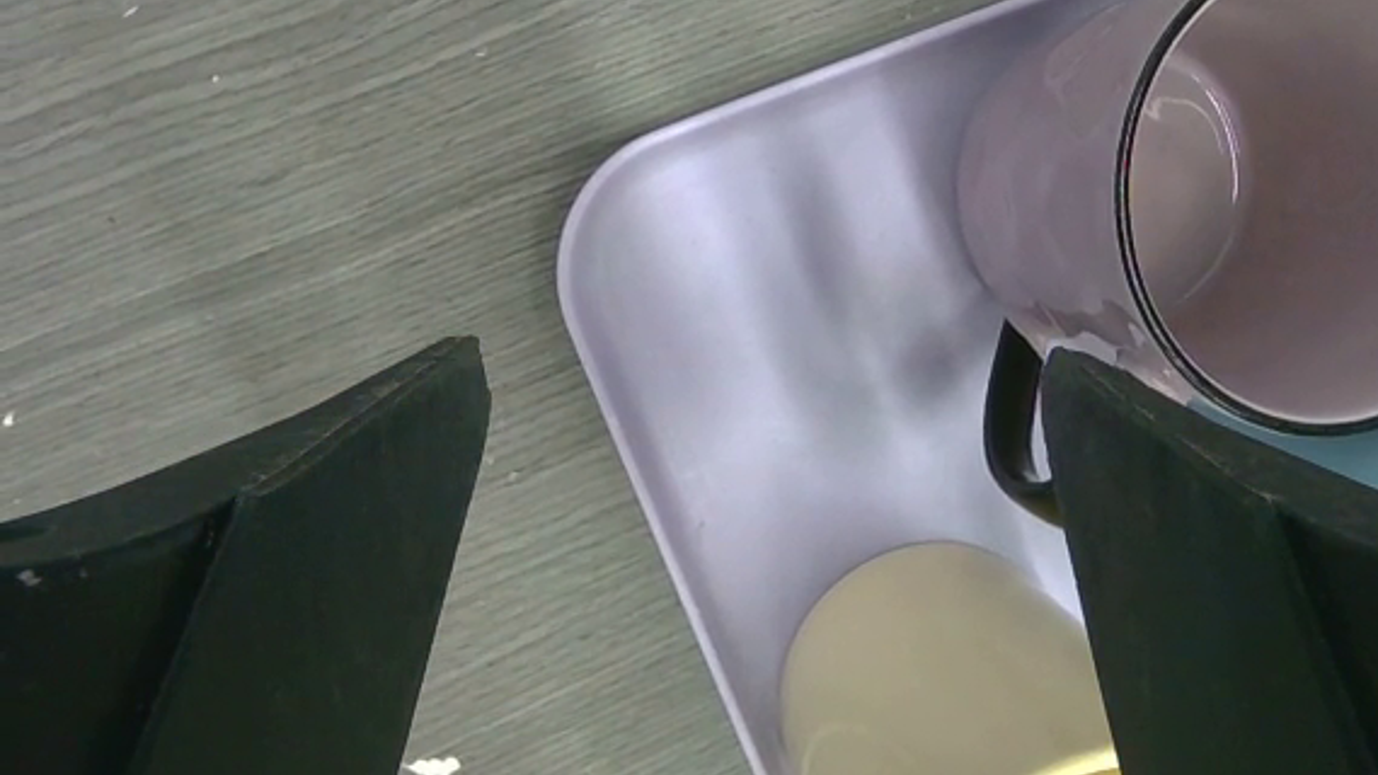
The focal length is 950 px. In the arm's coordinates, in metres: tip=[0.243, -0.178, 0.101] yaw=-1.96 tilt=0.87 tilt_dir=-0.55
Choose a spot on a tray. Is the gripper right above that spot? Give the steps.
Tray: pixel (783, 318)
Spot straight below the gripper: (699, 315)
Error right in the image ≈ 0.021 m
Error up in the image ≈ -0.001 m
Image right, in the arm's axes = (cos(yaw), sin(yaw)) = (cos(-1.96), sin(-1.96)) = (-0.379, -0.925)
Image up, in the arm's axes = (-sin(yaw), cos(yaw)) = (0.925, -0.379)
Move = error right × image right + error up × image up = 0.021 × (-0.379, -0.925) + (-0.001) × (0.925, -0.379) = (-0.009, -0.019) m
Target = tip + move = (0.243, -0.178) + (-0.009, -0.019) = (0.234, -0.197) m
Distance to move = √((-0.009)² + (-0.019)²) = 0.021 m
Lined up (within 0.02 m)? 0.021 ≥ 0.02, so no
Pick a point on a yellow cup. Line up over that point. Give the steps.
Yellow cup: pixel (938, 689)
Spot straight below the gripper: (699, 315)
Error right in the image ≈ 0.041 m
Error up in the image ≈ -0.069 m
Image right, in the arm's axes = (cos(yaw), sin(yaw)) = (cos(-1.96), sin(-1.96)) = (-0.379, -0.925)
Image up, in the arm's axes = (-sin(yaw), cos(yaw)) = (0.925, -0.379)
Move = error right × image right + error up × image up = 0.041 × (-0.379, -0.925) + (-0.069) × (0.925, -0.379) = (-0.079, -0.012) m
Target = tip + move = (0.243, -0.178) + (-0.079, -0.012) = (0.164, -0.190) m
Distance to move = √((-0.079)² + (-0.012)²) = 0.080 m
Lined up to begin with (within 0.02 m)? 0.080 ≥ 0.02, so no
